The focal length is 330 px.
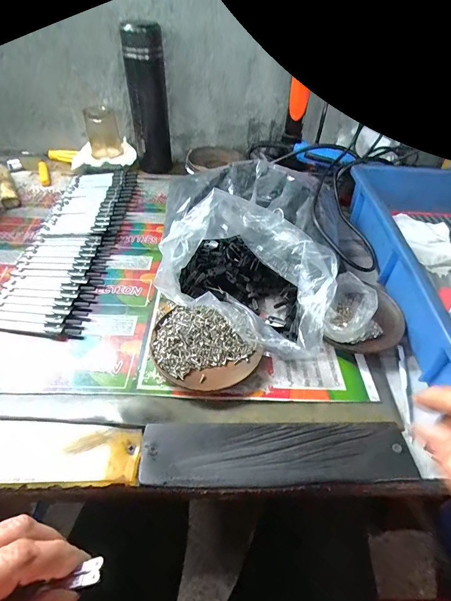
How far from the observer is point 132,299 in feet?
1.335

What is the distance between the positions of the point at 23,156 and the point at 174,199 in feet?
1.220

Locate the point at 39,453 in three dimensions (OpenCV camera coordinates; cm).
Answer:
(-15.3, 12.7, 27.4)

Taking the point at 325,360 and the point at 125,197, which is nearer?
the point at 325,360

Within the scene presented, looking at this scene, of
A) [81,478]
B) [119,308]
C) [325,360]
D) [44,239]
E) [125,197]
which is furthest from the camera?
[125,197]

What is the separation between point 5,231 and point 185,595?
2.608 feet

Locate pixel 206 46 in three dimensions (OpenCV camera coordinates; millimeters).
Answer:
(-32, -427, 557)

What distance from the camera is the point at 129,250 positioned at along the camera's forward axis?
478 millimetres

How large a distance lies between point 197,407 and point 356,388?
0.161 metres

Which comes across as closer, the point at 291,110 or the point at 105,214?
the point at 105,214

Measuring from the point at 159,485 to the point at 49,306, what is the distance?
0.237 meters

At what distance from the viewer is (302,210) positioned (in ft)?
1.433

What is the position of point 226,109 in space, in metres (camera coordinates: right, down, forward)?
(0.003, -0.361, 0.624)

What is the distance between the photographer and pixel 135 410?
0.306 meters

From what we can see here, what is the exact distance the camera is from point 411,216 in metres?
0.558

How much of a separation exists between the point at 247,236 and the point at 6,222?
1.201ft

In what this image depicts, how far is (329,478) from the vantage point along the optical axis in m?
0.271

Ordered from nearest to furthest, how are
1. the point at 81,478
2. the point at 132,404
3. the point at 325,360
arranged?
the point at 81,478
the point at 132,404
the point at 325,360

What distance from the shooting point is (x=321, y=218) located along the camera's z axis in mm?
427

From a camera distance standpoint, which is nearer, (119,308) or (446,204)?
(119,308)

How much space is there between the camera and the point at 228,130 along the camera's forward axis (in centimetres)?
65.3

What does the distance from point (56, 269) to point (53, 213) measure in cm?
13.0

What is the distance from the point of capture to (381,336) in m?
0.371
